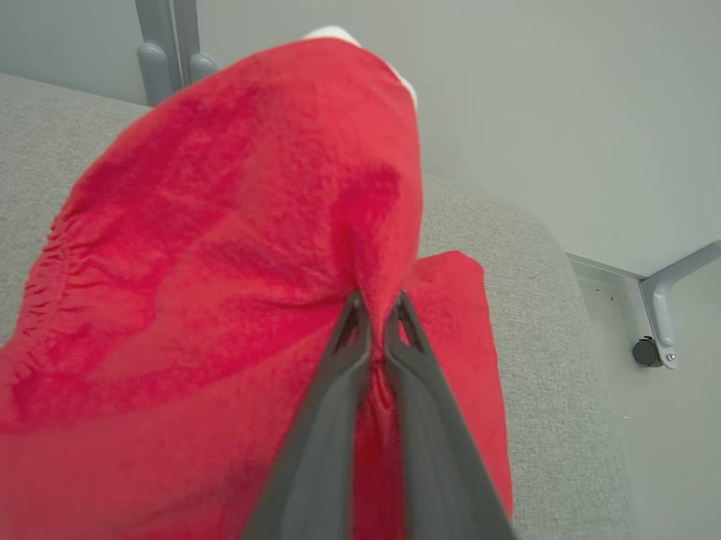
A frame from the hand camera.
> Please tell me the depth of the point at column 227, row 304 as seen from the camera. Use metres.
About 0.143 metres
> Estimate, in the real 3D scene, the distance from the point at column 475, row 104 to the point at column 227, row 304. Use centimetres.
About 51.5 centimetres
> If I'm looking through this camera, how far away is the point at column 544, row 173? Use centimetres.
About 62.8 centimetres
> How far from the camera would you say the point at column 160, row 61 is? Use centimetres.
About 49.9 centimetres
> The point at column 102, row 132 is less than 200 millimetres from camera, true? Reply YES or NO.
NO
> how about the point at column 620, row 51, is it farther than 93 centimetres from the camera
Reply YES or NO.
NO
